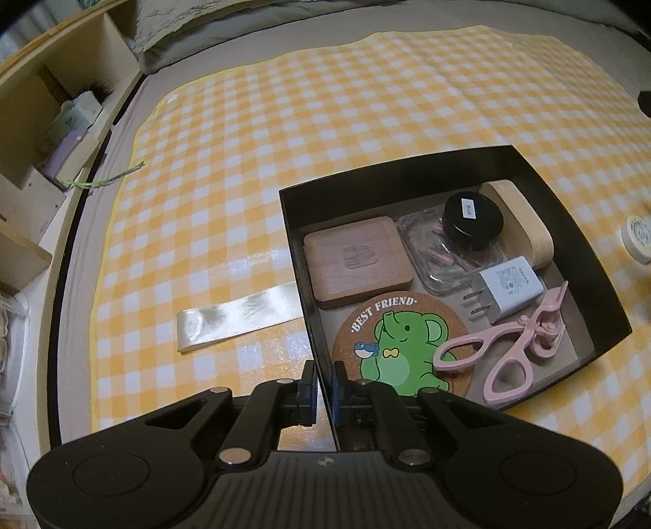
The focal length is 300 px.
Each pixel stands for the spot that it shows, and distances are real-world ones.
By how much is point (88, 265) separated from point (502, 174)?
0.464m

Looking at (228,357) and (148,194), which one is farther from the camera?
(148,194)

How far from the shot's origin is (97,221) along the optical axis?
0.326 meters

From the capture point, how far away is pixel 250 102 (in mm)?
379

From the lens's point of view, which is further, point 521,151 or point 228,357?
point 521,151

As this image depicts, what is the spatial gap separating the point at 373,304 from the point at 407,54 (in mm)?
452

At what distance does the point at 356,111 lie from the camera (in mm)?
332

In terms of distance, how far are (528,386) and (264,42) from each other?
2.521 feet

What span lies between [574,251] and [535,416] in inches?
4.76

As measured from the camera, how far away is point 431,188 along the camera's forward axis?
8.84 inches

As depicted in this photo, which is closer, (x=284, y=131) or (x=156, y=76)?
(x=284, y=131)

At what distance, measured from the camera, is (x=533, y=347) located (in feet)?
0.557

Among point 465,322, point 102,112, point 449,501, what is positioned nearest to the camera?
point 449,501

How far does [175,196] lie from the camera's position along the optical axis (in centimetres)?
31.0

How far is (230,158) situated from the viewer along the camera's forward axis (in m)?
0.324

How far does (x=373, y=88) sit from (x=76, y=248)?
18.79 inches

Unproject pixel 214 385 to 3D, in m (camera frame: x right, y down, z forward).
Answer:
(-0.083, 0.067, 0.213)

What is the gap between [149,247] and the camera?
28.2 centimetres

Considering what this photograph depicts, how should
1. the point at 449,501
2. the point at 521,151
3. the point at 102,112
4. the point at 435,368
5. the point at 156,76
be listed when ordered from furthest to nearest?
the point at 156,76, the point at 102,112, the point at 521,151, the point at 435,368, the point at 449,501

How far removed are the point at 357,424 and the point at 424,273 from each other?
151mm

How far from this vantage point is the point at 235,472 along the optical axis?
0.055m

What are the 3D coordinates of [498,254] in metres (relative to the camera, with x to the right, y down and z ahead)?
(0.142, -0.035, 0.218)

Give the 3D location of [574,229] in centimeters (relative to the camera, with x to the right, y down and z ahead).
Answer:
(17.6, -4.8, 15.5)
